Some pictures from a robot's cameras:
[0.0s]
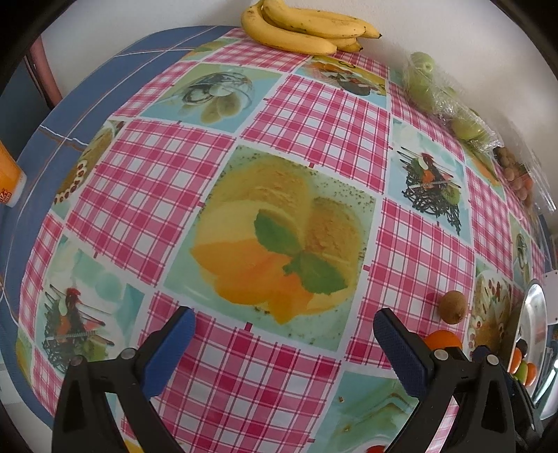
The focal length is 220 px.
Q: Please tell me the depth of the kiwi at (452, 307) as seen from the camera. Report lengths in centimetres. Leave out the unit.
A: 11.5
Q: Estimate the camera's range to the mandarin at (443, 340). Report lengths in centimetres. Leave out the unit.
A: 10.3
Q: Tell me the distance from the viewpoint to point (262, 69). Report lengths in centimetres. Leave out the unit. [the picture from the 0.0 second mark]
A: 18.9
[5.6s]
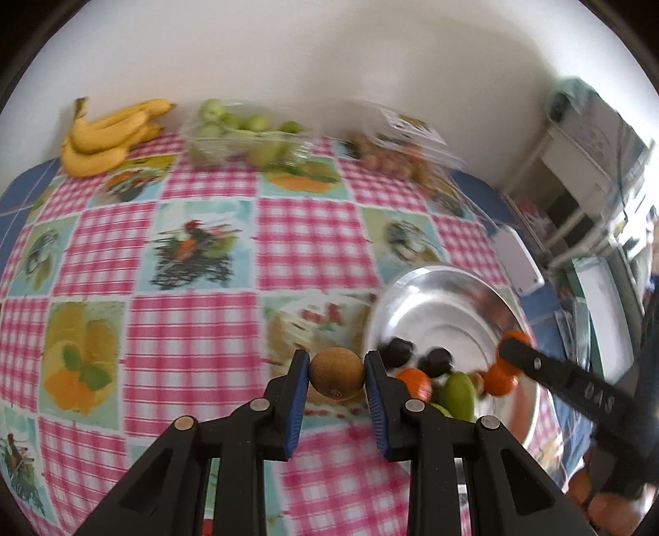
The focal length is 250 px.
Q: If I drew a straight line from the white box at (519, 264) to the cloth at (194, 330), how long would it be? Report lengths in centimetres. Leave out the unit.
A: 44.9
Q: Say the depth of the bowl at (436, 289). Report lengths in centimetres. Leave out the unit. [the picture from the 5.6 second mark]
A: 26.5
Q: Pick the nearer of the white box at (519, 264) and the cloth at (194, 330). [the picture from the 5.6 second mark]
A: cloth
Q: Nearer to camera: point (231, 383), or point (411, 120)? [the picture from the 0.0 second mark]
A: point (231, 383)
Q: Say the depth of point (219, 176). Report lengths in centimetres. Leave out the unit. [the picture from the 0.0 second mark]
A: 14.1
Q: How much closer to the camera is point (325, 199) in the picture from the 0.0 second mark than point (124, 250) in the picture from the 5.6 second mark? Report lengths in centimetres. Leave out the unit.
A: 4.8
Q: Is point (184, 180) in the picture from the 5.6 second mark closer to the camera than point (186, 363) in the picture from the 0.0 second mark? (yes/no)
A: No
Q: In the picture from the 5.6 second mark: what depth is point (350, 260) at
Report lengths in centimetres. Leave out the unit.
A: 26.5
